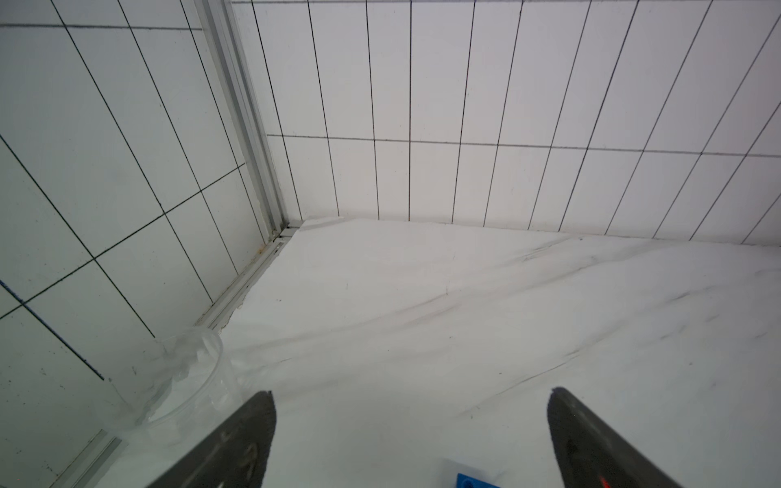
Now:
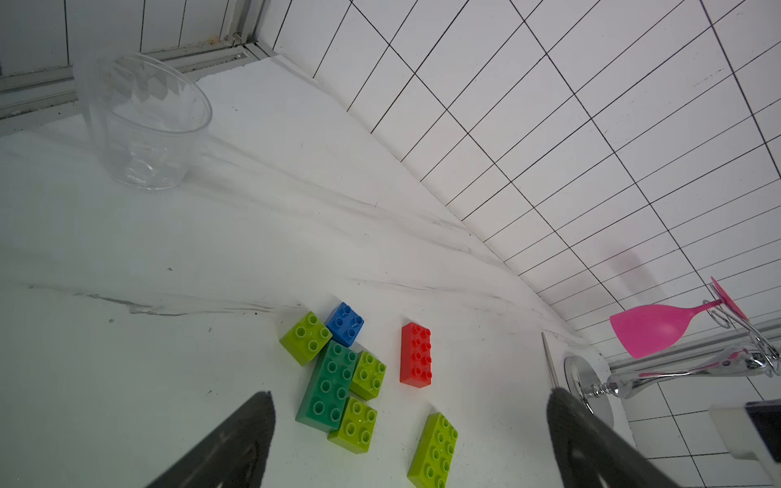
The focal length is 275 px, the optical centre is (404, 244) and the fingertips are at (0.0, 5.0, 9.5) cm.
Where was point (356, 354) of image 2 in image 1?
out of view
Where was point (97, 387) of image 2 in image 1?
out of view
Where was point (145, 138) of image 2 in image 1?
[185, 413]
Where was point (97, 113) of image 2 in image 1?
[139, 434]
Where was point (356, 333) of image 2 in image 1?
out of view
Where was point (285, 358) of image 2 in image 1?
out of view
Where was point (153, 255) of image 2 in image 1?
out of view
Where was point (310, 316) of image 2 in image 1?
out of view
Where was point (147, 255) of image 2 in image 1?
out of view
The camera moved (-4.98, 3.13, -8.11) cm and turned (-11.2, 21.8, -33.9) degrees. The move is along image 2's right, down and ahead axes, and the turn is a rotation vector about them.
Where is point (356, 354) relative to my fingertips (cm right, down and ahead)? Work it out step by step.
In image 1: out of view, so can't triangulate
Depth ≈ 28.3 cm
Right of the camera ≈ -4.9 cm
Down from the camera ≈ 10.6 cm
Offset = (right, down, depth) - fingertips = (-4.9, 10.6, 28.3) - (0.0, 5.0, 9.5) = (-4.9, 5.6, 18.8) cm
Would closing now pinch that exact spot? no
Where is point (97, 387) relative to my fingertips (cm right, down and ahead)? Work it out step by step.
In image 1: out of view, so can't triangulate
Depth ≈ 16.4 cm
Right of the camera ≈ -18.4 cm
Down from the camera ≈ 8.0 cm
Offset = (right, down, depth) - fingertips = (-18.4, 8.0, 16.4) - (0.0, 5.0, 9.5) = (-18.4, 3.0, 6.9) cm
Would closing now pinch that exact spot? no
